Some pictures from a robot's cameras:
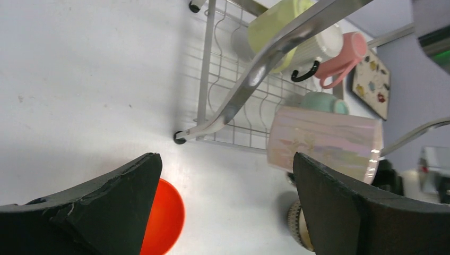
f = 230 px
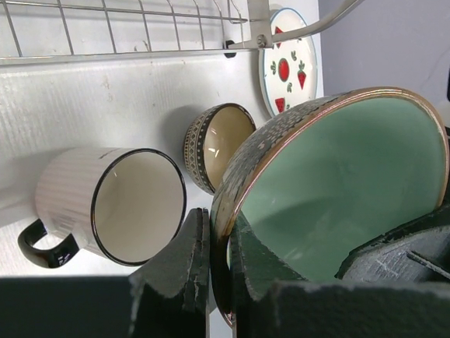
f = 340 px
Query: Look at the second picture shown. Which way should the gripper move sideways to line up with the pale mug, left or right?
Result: left
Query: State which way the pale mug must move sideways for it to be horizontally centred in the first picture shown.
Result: left
